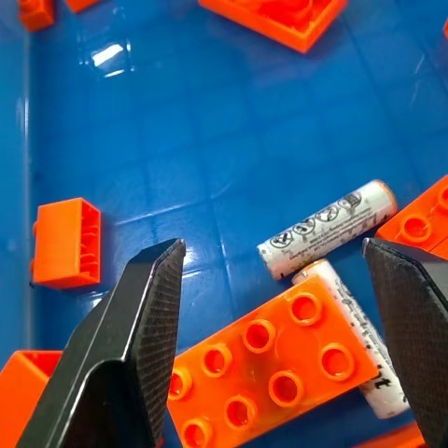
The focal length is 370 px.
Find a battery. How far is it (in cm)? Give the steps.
Position in the image: (366, 207)
Opposite edges: (266, 264), (391, 193)
Span in the image = √((391 − 266)² + (264 − 193)²) = 144 px
Real span ≈ 5.2 cm
Distance from the camera = focal length × real span ÷ span in the image = 370 × 5.2 ÷ 144 = 13.4 cm
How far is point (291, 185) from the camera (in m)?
0.153
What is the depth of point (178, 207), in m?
0.158
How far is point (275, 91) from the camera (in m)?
0.170
